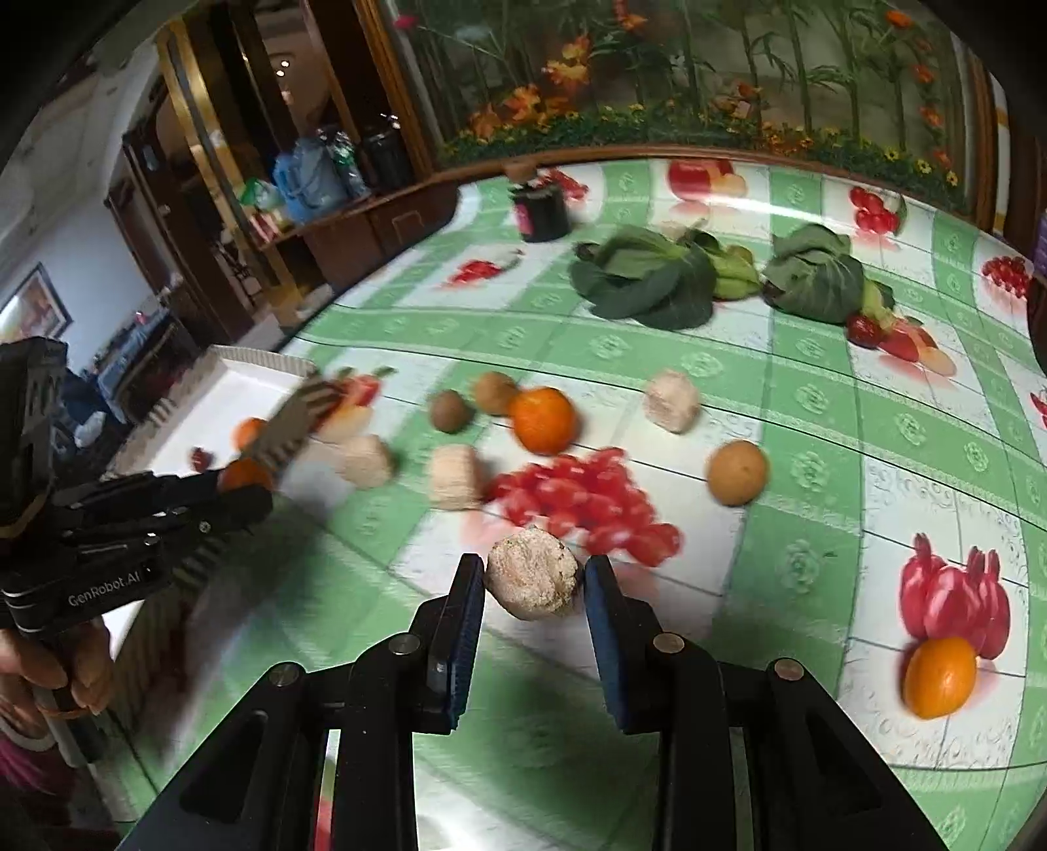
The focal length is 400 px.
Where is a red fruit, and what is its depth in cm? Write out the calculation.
Position in the image: (605, 539)
Endpoints: (584, 547), (629, 528)
Size in pixels = √((629 − 584)² + (547 − 528)²) = 49 px
Real size ≈ 2.0 cm
Depth = focal length × real size ÷ size in pixels = 400 × 2.0 ÷ 49 = 16.3 cm
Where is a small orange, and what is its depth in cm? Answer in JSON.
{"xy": [245, 470], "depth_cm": 16.7}
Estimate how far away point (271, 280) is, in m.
1.742
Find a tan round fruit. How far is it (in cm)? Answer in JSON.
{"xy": [736, 470], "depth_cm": 14.2}
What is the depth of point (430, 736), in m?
0.124
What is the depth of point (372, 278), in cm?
43.3
